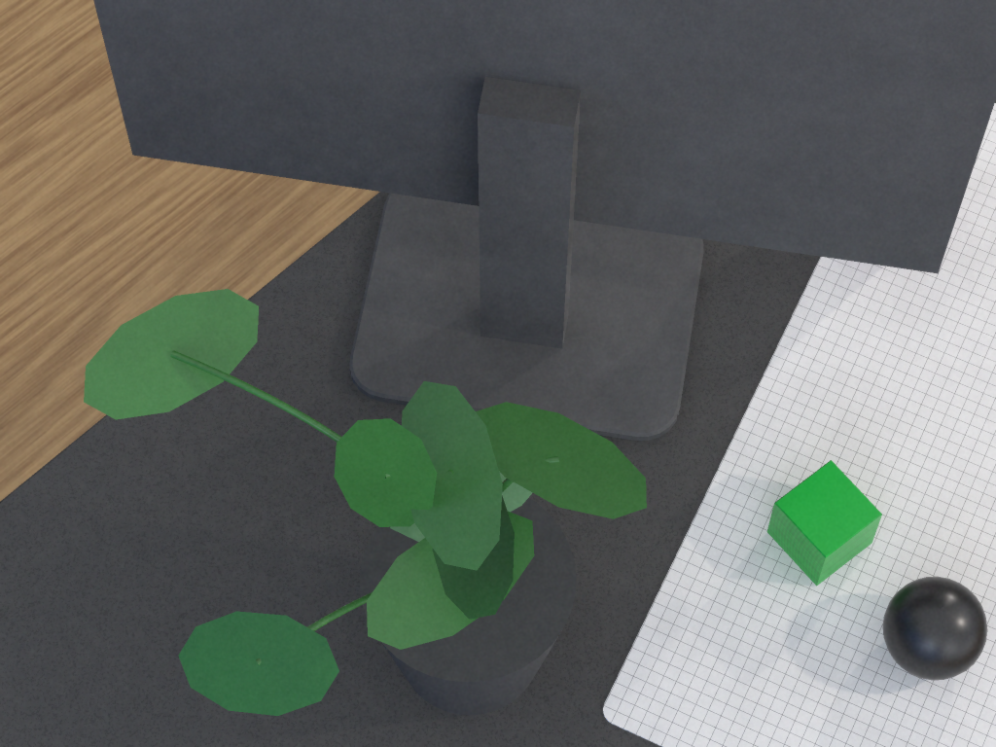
the cube at pixel (824, 522) z distance from camera (metres):
1.50
the monitor at pixel (565, 144) camera distance (metres):
1.38
spatial distance the cube at pixel (824, 522) to the spot at pixel (175, 472) (metres):
0.42
